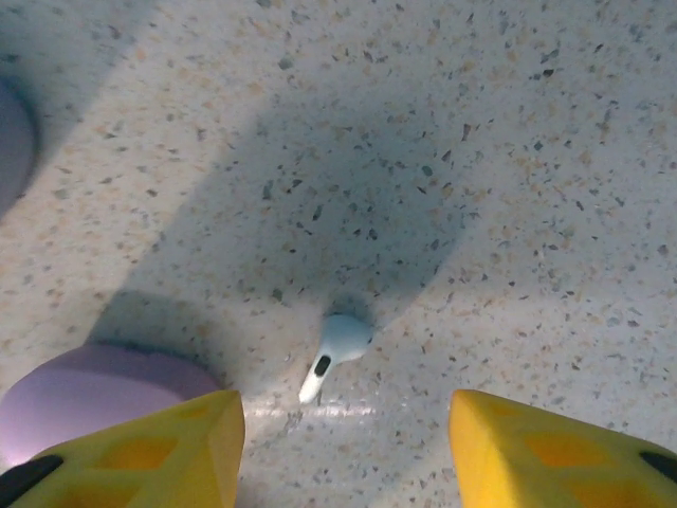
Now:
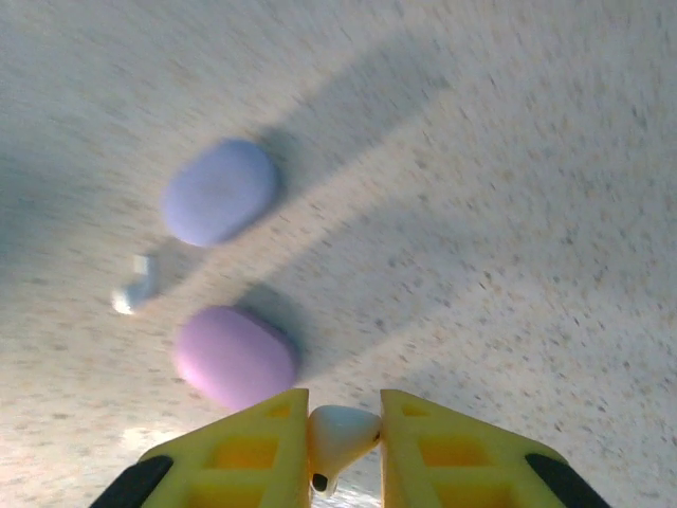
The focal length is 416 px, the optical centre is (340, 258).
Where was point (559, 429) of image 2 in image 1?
[577, 367]
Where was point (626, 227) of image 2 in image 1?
[642, 19]
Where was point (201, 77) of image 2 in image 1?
out of view
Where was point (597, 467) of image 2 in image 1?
[636, 401]
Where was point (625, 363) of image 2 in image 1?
[661, 248]
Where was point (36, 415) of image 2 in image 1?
out of view
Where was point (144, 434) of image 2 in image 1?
out of view
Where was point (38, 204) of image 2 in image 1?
out of view
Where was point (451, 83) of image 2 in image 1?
out of view
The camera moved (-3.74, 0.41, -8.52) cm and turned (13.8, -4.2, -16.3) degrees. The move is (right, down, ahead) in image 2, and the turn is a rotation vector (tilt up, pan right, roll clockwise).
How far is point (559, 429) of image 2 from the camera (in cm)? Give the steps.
In image 1: (577, 367)
Lens distortion: small
Without the rotation = (577, 367) rotated by (-13.8, 4.2, 16.3) degrees = (589, 573)
Disparity in y = 573 - 429 = 144 px
Pixels from centre = 573 - 258 = 315 px
Depth = (focal length · move down - pixels from centre · move ahead) / disparity = (416 · 0.41 - 315 · (-8.52)) / 144 = (170.56 - (-2683.8)) / 144 = 2854.36 / 144 = 19.8 cm
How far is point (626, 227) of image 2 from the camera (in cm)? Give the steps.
In image 1: (642, 19)
Lens distortion: small
Without the rotation = (642, 19) rotated by (-13.8, 4.2, 16.3) degrees = (705, 220)
Disparity in x = 705 - 626 = 79 px
Pixels from centre = 705 - 340 = 365 px
Depth = (focal length · move right - pixels from centre · move ahead) / disparity = (416 · (-3.74) - 365 · (-8.52)) / 79 = (-1555.84 - (-3109.8)) / 79 = 1553.96 / 79 = 19.7 cm
